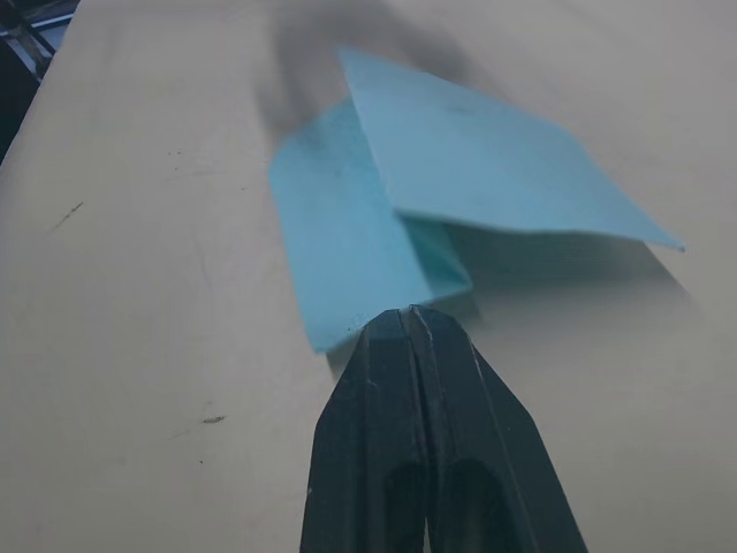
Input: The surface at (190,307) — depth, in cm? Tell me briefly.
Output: Looks like 12.8 centimeters.
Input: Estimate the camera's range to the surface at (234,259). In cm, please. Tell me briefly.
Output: I'd say 13.5 centimeters.
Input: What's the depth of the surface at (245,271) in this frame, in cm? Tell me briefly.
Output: The camera is 13.1 centimeters from the surface at (245,271).
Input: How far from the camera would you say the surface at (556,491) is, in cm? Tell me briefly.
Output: About 5.8 centimeters.
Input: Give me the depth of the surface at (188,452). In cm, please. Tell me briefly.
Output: It's about 10.4 centimeters away.
